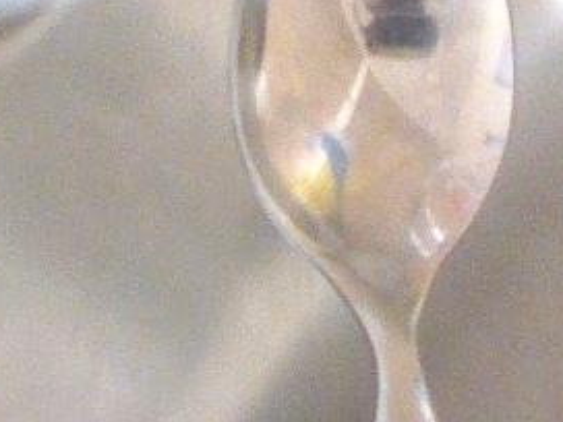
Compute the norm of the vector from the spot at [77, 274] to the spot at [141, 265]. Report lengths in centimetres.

My estimate is 1.6 cm.

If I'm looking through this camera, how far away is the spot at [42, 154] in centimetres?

The camera is 28.9 cm from the spot at [42, 154].

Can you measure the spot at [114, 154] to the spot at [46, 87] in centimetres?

My estimate is 2.2 cm.

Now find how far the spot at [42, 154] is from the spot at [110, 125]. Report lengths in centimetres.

About 1.7 cm.

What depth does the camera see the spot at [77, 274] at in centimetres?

I'd say 29.7 cm.

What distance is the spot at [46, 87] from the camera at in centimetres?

The camera is 28.7 cm from the spot at [46, 87].

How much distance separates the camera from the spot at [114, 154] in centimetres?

I'd say 29.4 cm.

